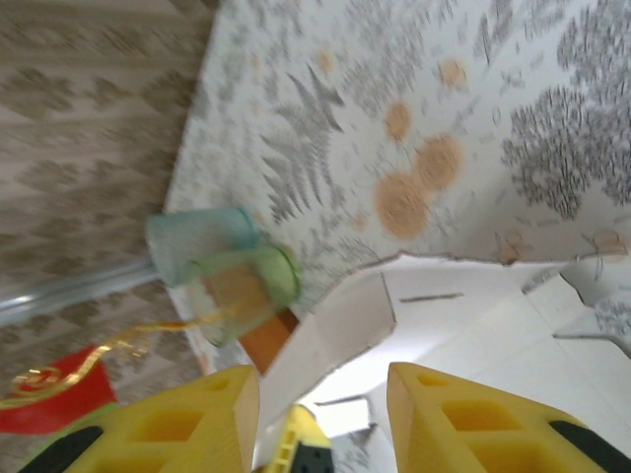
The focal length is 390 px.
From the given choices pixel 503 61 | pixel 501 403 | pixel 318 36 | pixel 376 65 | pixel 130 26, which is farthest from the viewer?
pixel 130 26

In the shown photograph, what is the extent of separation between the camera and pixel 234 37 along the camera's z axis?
0.366 m

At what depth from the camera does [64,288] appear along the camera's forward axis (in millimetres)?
753

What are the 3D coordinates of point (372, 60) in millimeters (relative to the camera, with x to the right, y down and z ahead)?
(35, -114, 249)

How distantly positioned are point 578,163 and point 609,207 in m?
0.024

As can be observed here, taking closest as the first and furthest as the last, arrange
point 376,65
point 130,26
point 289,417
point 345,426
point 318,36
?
point 376,65, point 318,36, point 289,417, point 345,426, point 130,26

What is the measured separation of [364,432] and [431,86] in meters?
0.309

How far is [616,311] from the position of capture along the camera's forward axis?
177 millimetres

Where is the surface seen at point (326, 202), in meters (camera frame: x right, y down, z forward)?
(0.007, -0.028, 0.321)

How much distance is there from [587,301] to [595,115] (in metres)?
0.087

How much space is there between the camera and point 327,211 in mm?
323

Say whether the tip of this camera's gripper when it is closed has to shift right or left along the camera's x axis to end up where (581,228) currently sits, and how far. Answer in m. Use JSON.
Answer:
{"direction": "right", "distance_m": 0.123}

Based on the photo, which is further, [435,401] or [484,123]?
[484,123]

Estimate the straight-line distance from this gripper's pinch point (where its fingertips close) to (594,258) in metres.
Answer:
0.157

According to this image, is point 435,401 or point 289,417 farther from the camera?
point 289,417

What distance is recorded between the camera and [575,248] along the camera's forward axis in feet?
0.606

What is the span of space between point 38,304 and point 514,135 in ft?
2.782

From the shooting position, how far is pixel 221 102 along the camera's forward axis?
41.7 cm

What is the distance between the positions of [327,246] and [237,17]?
9.01 inches

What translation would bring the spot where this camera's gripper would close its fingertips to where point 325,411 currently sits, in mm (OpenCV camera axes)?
(5, 112, 230)

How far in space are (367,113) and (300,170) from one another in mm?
94

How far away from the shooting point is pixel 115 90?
1.385 feet

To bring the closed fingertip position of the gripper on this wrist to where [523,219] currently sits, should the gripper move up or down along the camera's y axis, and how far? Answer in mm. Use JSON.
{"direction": "up", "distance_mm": 44}

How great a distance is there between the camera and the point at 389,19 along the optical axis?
231 millimetres

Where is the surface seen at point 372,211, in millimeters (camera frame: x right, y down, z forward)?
(40, -18, 284)

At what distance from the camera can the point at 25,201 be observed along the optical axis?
511 millimetres

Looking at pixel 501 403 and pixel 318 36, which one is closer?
pixel 501 403
